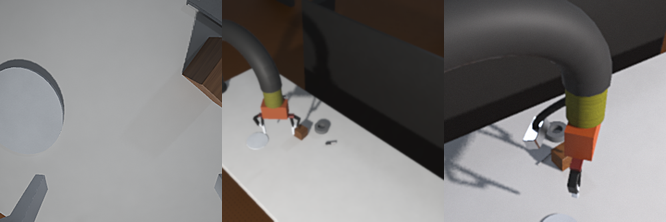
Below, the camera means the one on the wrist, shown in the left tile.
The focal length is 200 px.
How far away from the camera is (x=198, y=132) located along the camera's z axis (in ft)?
0.605

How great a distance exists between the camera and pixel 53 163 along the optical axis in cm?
19.8

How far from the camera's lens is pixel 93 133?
18.6 centimetres

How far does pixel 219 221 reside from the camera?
23.4cm

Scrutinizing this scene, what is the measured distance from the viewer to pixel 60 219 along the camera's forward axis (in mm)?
229

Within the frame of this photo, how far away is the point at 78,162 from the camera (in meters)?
0.197

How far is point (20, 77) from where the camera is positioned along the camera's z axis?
0.539 ft

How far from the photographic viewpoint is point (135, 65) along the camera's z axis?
0.539ft

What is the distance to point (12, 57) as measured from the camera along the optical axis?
0.162 metres
